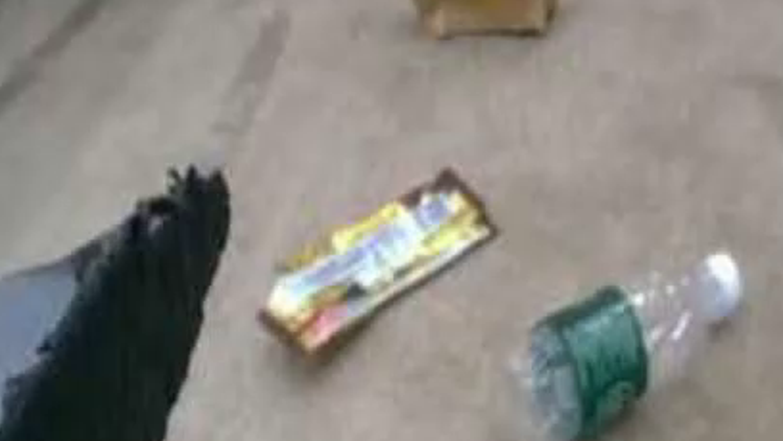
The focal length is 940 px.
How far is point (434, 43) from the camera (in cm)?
104.9
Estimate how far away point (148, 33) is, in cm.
119.3
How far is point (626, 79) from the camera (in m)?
0.93
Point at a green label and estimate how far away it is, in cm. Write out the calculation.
Position in the image: (599, 330)
Edge pixels: (575, 369), (645, 349)
Apparent span = √((645 − 575)² + (369 − 349)²) = 73 px
Real span ≈ 4.8 cm
Distance from the camera = focal length × real span ÷ apparent span = 940 × 4.8 ÷ 73 = 61.8 cm
